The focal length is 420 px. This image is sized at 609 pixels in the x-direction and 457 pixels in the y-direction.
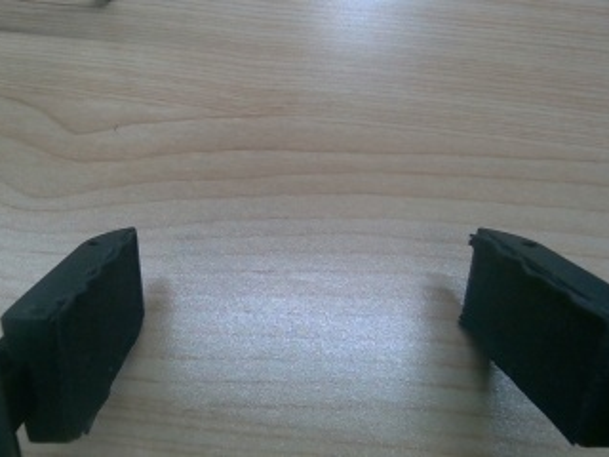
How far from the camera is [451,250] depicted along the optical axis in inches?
4.61

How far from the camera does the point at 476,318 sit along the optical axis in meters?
0.09

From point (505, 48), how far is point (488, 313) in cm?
11.8

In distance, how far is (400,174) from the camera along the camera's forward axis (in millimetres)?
128

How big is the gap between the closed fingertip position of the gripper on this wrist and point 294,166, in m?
0.03

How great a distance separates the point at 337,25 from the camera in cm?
16.0

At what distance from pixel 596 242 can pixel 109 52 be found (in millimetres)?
168

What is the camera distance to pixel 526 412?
98mm

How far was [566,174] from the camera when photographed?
0.437 feet

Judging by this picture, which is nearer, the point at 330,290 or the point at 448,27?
the point at 330,290

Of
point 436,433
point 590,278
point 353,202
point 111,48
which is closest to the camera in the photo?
point 590,278

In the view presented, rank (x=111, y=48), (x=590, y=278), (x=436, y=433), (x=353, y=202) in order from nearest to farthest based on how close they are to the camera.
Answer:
(x=590, y=278) < (x=436, y=433) < (x=353, y=202) < (x=111, y=48)

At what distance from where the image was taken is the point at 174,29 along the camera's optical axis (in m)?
0.15

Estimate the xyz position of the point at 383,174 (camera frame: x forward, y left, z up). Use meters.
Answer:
(0.128, -0.023, 0.016)

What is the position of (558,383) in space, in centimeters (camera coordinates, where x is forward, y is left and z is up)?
(7.0, -4.1, -2.5)

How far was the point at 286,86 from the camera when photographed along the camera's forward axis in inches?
5.60

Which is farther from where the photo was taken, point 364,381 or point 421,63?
point 421,63

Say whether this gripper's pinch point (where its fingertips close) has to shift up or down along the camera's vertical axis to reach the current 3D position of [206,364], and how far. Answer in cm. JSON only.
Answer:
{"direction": "down", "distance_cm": 2.6}

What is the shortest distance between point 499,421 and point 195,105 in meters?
0.12

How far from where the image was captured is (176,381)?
0.09m

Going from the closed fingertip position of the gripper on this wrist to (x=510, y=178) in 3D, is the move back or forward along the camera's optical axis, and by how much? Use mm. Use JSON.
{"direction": "forward", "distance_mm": 18}

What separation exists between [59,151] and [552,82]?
16.8cm

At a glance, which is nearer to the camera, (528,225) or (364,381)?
(364,381)

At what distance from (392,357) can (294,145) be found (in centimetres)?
6.8

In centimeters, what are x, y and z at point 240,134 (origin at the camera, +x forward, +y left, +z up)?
(13.1, 2.1, 3.0)

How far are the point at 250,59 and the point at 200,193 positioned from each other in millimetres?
59

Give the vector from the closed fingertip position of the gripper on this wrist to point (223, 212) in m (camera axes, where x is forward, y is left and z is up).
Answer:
(0.004, 0.022, 0.011)
